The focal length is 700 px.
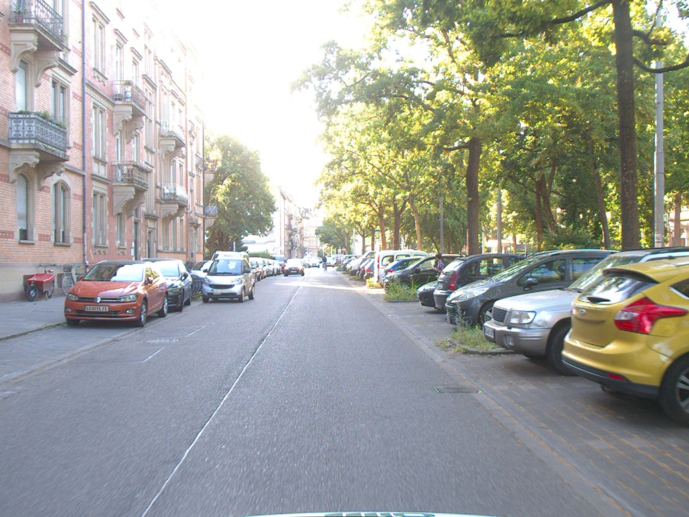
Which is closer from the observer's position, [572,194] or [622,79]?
[622,79]

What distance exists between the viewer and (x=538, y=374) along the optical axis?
9.02 metres

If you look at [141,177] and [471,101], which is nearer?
[471,101]

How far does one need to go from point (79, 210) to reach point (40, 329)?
14551 mm

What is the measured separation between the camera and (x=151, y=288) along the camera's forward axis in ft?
54.7

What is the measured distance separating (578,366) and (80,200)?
25.0 m

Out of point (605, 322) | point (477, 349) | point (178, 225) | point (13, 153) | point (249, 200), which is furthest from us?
point (249, 200)

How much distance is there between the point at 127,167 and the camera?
107 feet

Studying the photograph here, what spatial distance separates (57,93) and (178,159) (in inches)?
845

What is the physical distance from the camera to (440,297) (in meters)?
16.6

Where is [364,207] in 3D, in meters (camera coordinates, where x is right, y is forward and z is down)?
(1.80, 61.45, -4.27)

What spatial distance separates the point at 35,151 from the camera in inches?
856

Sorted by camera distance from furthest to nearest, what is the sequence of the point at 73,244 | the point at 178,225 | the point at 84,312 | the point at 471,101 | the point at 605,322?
1. the point at 178,225
2. the point at 73,244
3. the point at 471,101
4. the point at 84,312
5. the point at 605,322

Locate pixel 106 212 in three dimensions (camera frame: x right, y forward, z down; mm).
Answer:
(-10825, 31628, -2006)

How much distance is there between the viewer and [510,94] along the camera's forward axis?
19.6 m

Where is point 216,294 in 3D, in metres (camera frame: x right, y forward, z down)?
(-4.54, 24.67, 1.21)

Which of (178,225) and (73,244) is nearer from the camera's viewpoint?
(73,244)

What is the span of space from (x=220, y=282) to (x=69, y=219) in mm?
7098

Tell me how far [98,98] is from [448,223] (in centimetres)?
3726

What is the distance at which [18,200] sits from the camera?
74.0ft

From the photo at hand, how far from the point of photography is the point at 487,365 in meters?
9.83

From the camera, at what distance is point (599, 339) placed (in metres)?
6.79

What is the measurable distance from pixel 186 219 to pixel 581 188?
2795 cm
